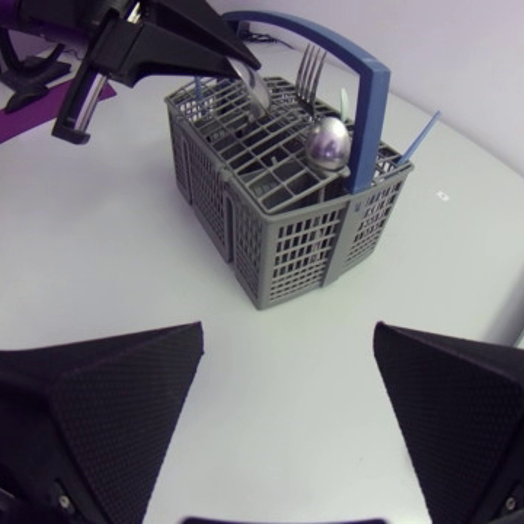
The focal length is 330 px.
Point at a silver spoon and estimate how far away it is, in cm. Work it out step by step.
Location: (328, 141)
Edges: (328, 117), (328, 171)
Span in the image = 171 - 117 = 54 px
True span: about 3.4 cm
Distance = focal length * true span / span in the image = 330 * 3.4 / 54 = 20.8 cm
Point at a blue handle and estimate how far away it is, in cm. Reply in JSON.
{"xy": [360, 73], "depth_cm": 17.5}
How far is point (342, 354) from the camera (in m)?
0.272
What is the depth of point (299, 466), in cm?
20.4
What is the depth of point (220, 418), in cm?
22.3
